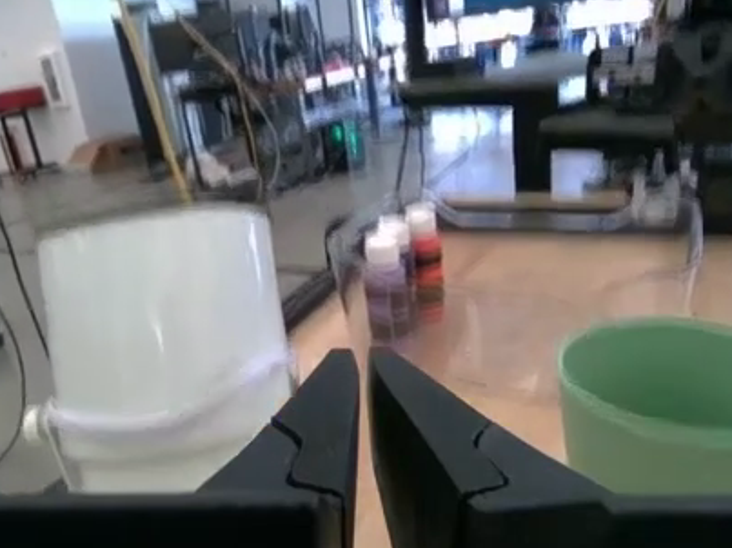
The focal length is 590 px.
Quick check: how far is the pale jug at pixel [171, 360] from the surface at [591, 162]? 105 centimetres
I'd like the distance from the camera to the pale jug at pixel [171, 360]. 22 centimetres
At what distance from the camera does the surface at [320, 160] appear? 493 centimetres
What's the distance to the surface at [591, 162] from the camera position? 112 centimetres
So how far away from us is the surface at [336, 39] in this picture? 504 centimetres
